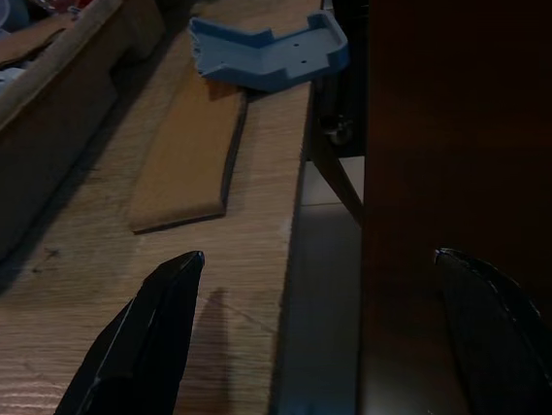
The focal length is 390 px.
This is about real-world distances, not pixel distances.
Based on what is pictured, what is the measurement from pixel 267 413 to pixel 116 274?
3.08 inches

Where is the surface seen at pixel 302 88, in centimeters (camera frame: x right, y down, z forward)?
(1.4, -6.2, 19.8)

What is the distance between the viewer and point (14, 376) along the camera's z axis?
0.421 feet

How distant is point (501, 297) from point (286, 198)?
8.6cm

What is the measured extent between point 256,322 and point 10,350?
0.290 feet

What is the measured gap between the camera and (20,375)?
0.128 metres

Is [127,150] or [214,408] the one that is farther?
[127,150]

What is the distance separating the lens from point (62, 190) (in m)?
0.189

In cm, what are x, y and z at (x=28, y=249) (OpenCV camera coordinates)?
(-10.6, 1.8, 16.7)

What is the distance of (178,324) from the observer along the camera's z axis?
8.8cm

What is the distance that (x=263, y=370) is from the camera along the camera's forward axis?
0.359 feet

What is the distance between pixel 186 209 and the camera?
15.1 cm

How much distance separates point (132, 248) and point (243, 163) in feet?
0.189

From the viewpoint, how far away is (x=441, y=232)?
0.125 meters

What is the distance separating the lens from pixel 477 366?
0.279ft

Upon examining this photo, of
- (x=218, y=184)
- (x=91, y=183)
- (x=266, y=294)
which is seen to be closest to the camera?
(x=266, y=294)

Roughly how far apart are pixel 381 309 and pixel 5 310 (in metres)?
0.138

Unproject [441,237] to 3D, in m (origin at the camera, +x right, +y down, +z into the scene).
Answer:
(0.054, 0.010, 0.124)

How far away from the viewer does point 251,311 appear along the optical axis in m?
0.122

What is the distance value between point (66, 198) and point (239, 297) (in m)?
0.110

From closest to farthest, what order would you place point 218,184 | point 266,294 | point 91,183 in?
1. point 266,294
2. point 218,184
3. point 91,183

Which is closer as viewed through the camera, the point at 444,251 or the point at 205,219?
the point at 444,251

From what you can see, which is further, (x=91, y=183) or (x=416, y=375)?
(x=91, y=183)
